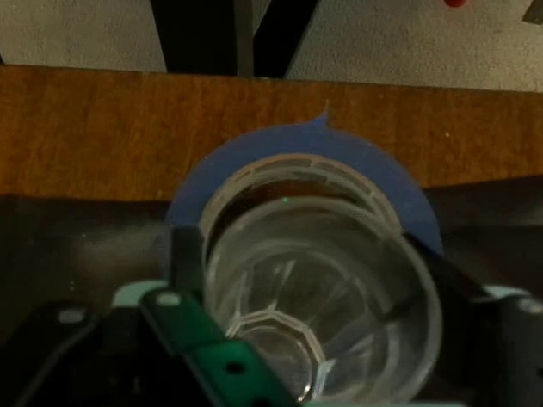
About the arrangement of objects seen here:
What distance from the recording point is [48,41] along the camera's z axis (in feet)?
4.112

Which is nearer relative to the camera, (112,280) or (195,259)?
(195,259)

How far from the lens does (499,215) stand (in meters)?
0.282

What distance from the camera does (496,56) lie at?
3.955 ft

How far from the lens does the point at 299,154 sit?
0.258 metres

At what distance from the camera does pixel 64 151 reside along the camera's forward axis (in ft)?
1.030

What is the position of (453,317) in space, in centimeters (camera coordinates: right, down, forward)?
(3.6, 2.3, 13.4)

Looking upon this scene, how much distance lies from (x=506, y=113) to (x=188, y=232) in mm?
220

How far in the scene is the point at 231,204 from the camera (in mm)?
254

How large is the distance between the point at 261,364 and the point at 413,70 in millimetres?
1161

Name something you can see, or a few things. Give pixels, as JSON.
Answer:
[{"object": "glass cup", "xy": [335, 316]}]

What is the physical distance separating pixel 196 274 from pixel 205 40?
599 mm

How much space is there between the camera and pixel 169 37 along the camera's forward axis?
72.3 centimetres

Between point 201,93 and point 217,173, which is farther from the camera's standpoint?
point 201,93

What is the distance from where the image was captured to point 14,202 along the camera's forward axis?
10.67 inches

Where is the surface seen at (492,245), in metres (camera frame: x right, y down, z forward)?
(0.089, 0.017, 0.275)

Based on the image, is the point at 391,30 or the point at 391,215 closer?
the point at 391,215

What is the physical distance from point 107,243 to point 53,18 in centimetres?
114.7
